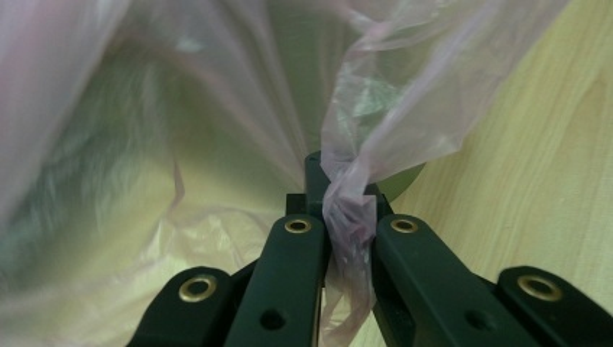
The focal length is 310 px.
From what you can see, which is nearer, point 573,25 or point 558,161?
point 558,161

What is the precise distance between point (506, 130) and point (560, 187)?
0.049 meters

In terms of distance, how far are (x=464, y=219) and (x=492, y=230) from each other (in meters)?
0.016

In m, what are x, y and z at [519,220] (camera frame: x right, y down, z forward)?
(0.123, 0.027, 0.179)

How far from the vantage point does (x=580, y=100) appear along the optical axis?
0.194 metres

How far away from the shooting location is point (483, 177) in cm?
20.1

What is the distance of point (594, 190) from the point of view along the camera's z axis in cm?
16.8

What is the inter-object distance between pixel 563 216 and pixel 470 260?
54mm

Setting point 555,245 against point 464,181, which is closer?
point 555,245

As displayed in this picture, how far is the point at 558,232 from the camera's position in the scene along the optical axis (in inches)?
6.59

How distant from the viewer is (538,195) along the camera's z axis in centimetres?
18.0

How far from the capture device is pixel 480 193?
19.7cm

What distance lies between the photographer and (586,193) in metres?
0.170

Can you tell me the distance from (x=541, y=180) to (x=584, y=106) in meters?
0.056

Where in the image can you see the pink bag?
(347,210)

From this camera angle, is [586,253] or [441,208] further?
[441,208]

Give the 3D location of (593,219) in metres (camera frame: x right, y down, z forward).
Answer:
(0.150, 0.024, 0.163)

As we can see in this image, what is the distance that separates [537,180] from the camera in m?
0.185
